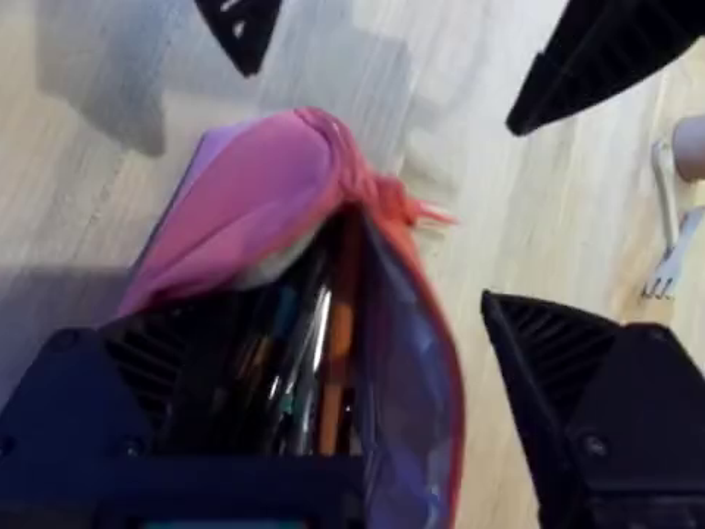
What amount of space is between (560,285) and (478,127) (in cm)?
13.4

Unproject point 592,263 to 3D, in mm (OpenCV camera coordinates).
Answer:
(185, -1, 413)

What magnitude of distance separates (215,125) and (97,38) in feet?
0.194

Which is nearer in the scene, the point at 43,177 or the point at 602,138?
the point at 43,177

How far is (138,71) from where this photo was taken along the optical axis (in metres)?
0.236

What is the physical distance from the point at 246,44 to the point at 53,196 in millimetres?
128

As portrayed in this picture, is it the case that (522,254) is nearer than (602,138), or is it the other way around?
(522,254)

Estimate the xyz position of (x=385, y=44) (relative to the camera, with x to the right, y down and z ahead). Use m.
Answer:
(0.019, -0.126, 0.307)

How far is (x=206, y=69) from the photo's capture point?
0.252 m

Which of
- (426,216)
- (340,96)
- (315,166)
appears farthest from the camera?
(426,216)

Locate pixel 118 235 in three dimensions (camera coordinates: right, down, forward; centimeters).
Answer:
(-10.1, -1.2, 23.3)

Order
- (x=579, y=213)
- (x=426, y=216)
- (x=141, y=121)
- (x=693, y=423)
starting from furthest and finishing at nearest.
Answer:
(x=579, y=213)
(x=426, y=216)
(x=141, y=121)
(x=693, y=423)

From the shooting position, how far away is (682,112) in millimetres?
484

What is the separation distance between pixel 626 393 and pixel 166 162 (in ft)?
0.674

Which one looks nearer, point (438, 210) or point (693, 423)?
point (693, 423)

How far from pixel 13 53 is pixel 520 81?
0.298 metres

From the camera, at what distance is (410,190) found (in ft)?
1.040

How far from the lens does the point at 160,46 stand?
241 millimetres

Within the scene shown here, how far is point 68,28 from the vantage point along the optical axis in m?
0.221

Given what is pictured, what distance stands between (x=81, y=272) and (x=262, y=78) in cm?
12.5

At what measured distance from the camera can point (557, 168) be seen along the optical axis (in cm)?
39.1

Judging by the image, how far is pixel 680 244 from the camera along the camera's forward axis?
0.469 metres

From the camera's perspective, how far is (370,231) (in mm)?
200
